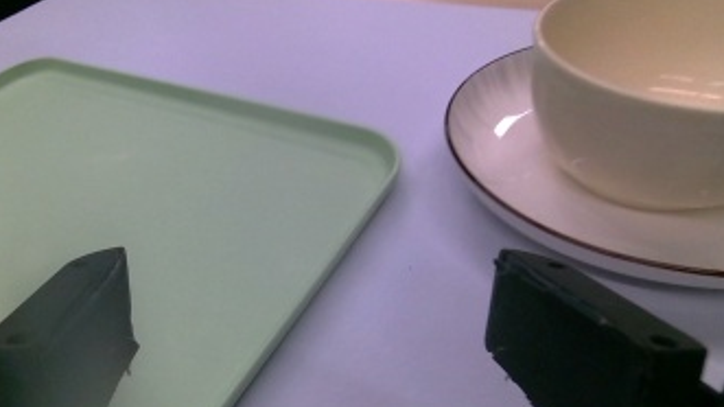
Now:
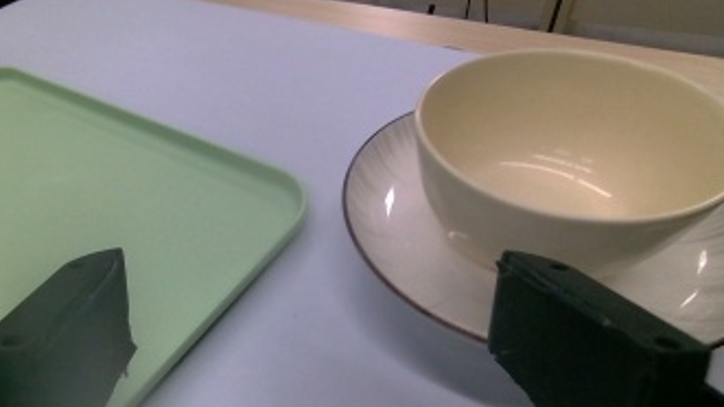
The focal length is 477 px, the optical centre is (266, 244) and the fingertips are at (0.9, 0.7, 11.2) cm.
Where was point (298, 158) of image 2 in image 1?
[377, 120]
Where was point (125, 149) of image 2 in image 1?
[187, 125]
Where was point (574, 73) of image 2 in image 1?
out of view
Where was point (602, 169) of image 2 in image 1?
out of view
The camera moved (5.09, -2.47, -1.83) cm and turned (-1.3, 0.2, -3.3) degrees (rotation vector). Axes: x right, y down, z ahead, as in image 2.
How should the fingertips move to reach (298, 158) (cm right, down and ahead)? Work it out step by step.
Match in image 1: (377, 120)
Lens distortion: small
With the camera's turn undone = (377, 120) rotated by (1.3, -0.2, 3.3) degrees = (383, 115)
Shift in x = 383 − 298 = 85 px
Pixels from centre = 383 − 266 = 117 px
Depth = (focal length × move right − pixels from centre × move ahead) ÷ shift = (477 × 5.09 − 117 × (-1.83)) ÷ 85 = (2427.93 − (-214.11)) ÷ 85 = 2642.04 ÷ 85 = 31.1 cm
Right of the camera = (x − centre x) × depth ÷ focal length = (298 − 266) × 31.1 ÷ 477 = 2.1 cm
Down from the camera = (y − centre y) × depth ÷ focal length = (158 − 244) × 31.1 ÷ 477 = -5.6 cm
Offset = (right, down, depth) − fingertips = (2.1, -5.6, 31.1) − (0.9, 0.7, 11.2) = (1.2, -6.3, 19.9) cm
Is that point where the fingertips would close? no
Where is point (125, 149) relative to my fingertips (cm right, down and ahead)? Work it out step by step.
Match in image 1: (187, 125)
Lens distortion: small
With the camera's turn undone = (187, 125) rotated by (1.3, -0.2, 3.3) degrees = (192, 109)
Shift in x = 192 − 125 = 67 px
Pixels from centre = 192 − 266 = -74 px
Depth = (focal length × move right − pixels from centre × move ahead) ÷ shift = (477 × 5.09 − (-74) × (-1.83)) ÷ 67 = (2427.93 − 135.42) ÷ 67 = 2292.51 ÷ 67 = 34.2 cm
Right of the camera = (x − centre x) × depth ÷ focal length = (125 − 266) × 34.2 ÷ 477 = -10.1 cm
Down from the camera = (y − centre y) × depth ÷ focal length = (149 − 244) × 34.2 ÷ 477 = -6.8 cm
Offset = (right, down, depth) − fingertips = (-10.1, -6.8, 34.2) − (0.9, 0.7, 11.2) = (-11.0, -7.5, 23.0) cm
Is that point where the fingertips would close? no
